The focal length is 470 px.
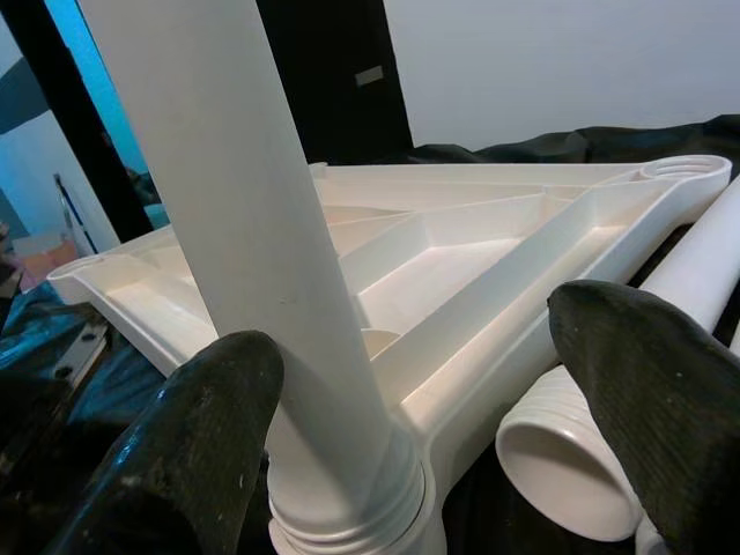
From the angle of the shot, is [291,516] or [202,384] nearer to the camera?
[202,384]

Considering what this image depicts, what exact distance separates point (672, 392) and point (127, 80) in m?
0.102

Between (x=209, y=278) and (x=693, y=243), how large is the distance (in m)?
0.206

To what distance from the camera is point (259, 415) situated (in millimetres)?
82

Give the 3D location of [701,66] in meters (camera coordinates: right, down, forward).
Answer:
(0.360, -0.218, 0.511)

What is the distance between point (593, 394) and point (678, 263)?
14.1cm

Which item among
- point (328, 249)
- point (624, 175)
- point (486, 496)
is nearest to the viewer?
point (328, 249)

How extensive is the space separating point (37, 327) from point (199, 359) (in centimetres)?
38.3

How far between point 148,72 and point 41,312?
16.22 inches

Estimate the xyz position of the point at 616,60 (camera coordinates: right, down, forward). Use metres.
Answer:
(0.296, -0.248, 0.563)

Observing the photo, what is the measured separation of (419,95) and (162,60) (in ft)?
2.444

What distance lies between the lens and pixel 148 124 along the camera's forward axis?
3.44 inches

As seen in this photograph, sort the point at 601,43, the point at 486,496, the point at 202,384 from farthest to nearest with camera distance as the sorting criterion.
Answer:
the point at 601,43
the point at 486,496
the point at 202,384

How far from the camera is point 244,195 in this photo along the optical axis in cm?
9.0

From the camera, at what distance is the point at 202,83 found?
83 millimetres

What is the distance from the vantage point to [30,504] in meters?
0.177

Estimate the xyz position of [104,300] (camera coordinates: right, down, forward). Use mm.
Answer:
(-198, 25, 346)

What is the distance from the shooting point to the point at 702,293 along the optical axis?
0.178 m

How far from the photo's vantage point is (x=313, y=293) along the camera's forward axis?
3.93 inches

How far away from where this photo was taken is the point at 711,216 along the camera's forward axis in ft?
0.740

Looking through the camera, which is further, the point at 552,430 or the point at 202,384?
the point at 552,430

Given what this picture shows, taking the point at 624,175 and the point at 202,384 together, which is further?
the point at 624,175

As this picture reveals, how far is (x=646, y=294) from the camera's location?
0.267 ft
